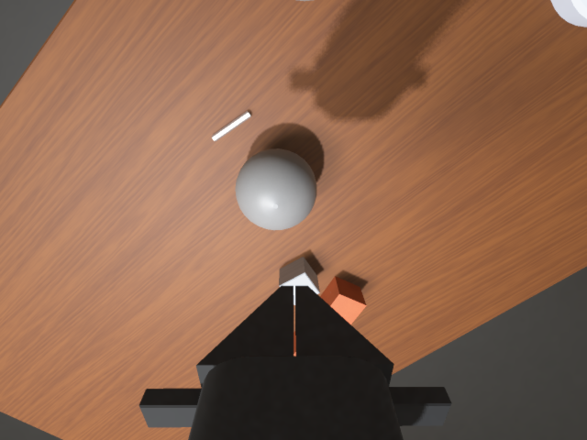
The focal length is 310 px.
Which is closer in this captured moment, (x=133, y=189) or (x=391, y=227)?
(x=133, y=189)

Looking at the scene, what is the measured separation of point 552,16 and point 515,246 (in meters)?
0.208

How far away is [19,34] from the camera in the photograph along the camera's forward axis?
982mm

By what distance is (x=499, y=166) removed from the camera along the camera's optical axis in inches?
11.39

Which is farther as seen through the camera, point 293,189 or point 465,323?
point 465,323

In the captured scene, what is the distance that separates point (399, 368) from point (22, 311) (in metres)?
0.455

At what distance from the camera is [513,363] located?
5.719 feet

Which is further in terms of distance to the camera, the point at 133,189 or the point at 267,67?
the point at 133,189

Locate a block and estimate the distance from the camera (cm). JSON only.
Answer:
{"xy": [298, 276], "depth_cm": 30.2}

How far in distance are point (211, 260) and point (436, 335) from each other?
28.6 centimetres

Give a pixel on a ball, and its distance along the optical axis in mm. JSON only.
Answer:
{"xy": [276, 189], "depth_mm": 224}

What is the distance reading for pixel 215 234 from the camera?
31.2 cm

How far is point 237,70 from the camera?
0.247m

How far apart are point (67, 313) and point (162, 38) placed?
31.2cm

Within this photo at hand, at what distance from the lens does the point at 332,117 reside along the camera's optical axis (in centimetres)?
26.5

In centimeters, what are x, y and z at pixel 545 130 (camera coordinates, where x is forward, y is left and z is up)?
(27.6, -22.2, 7.9)

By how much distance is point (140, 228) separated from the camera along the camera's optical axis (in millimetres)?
307

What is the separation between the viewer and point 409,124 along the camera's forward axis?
0.885ft

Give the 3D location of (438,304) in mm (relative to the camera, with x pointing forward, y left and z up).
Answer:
(362, -169, -98)
